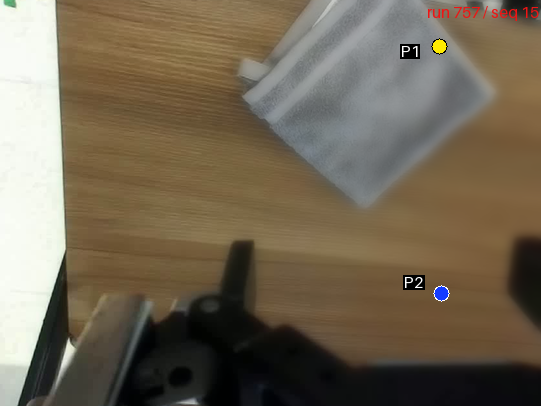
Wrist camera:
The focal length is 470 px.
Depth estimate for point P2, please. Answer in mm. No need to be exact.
539 mm.
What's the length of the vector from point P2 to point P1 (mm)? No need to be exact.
281 mm.
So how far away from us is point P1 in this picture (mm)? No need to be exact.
406 mm.
